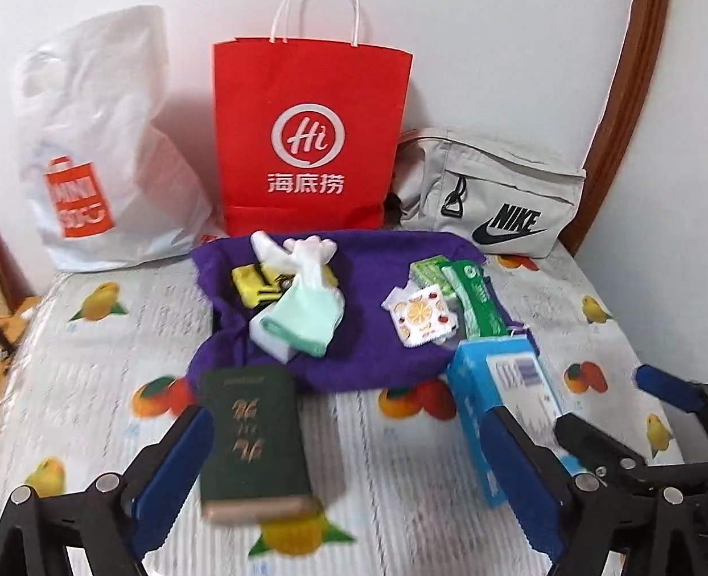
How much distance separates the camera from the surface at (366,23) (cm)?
40.1 cm.
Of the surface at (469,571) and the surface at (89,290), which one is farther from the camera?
The surface at (89,290).
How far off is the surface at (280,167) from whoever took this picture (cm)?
41.7 cm.
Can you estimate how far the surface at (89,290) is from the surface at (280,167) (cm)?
30.2 cm.
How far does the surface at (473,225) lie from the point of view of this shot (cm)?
49.8 cm.
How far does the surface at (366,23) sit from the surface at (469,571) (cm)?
65.6 cm.
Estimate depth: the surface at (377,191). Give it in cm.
46.1 cm.
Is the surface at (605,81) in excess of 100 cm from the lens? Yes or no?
No.
